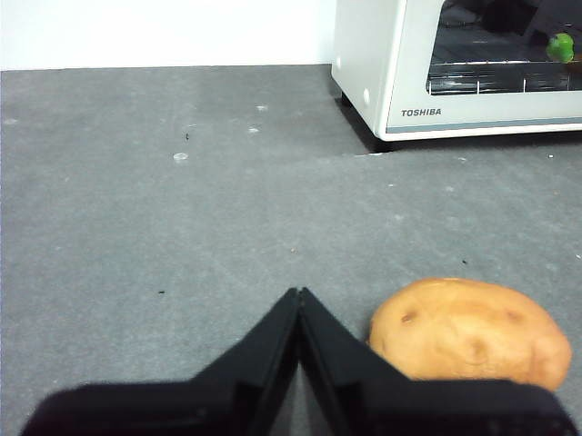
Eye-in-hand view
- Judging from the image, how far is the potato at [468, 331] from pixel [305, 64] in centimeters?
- about 64.6 centimeters
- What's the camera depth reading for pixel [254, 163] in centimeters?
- about 42.8 centimeters
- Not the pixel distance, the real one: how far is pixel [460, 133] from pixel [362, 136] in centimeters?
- about 10.9 centimeters
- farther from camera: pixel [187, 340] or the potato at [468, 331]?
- pixel [187, 340]
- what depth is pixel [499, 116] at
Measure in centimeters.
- about 43.0 centimeters
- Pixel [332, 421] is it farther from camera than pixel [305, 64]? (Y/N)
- N
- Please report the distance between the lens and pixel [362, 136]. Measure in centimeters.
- about 48.6 centimeters
